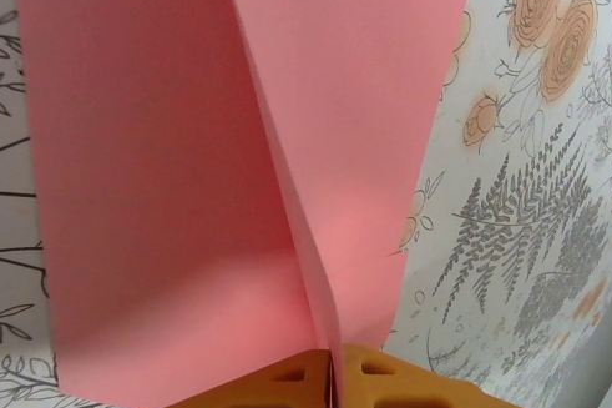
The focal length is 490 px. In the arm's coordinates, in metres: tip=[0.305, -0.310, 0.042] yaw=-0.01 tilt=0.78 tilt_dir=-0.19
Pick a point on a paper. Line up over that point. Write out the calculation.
Paper: at (181, 277)
Where the gripper would land: (242, 292)
Offset right in the image ≈ -0.013 m
Offset up in the image ≈ 0.013 m
Image right, in the arm's axes = (cos(yaw), sin(yaw)) = (cos(-0.01), sin(-0.01)) = (1.000, -0.010)
Image up, in the arm's axes = (-sin(yaw), cos(yaw)) = (0.010, 1.000)
Move = offset right × image right + offset up × image up = -0.013 × (1.000, -0.010) + 0.013 × (0.010, 1.000) = (-0.013, 0.013) m
New position = tip + move = (0.305, -0.310) + (-0.013, 0.013) = (0.292, -0.297) m
Length of the move = √((-0.013)² + 0.013²) = 0.018 m
Lined up before moving (within 0.02 m)? 0.018 < 0.02, so yes
